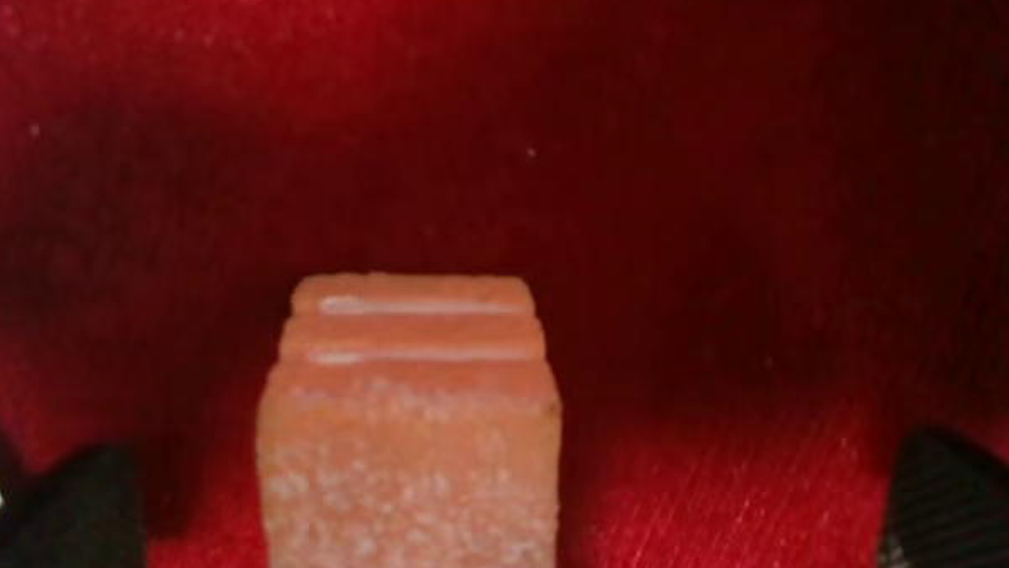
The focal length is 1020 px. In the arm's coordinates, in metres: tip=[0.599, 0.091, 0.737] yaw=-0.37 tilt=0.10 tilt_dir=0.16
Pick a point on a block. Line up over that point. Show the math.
Block: pixel (409, 421)
Going straight down, the gripper lands at: (508, 504)
Gap right in the picture ≈ -0.012 m
Gap up in the picture ≈ 0.023 m
Picture right, in the arm's axes = (cos(yaw), sin(yaw)) = (cos(-0.37), sin(-0.37)) = (0.932, -0.362)
Picture up, in the arm's axes = (-sin(yaw), cos(yaw)) = (0.362, 0.932)
Move = gap right · picture right + gap up · picture up = -0.012 · (0.932, -0.362) + 0.023 · (0.362, 0.932) = (-0.003, 0.026) m
Target = tip + move = (0.599, 0.091) + (-0.003, 0.026) = (0.596, 0.117) m
Distance to move = √((-0.003)² + 0.026²) = 0.026 m
Lined up to begin with (within 0.02 m)? 0.026 ≥ 0.02, so no
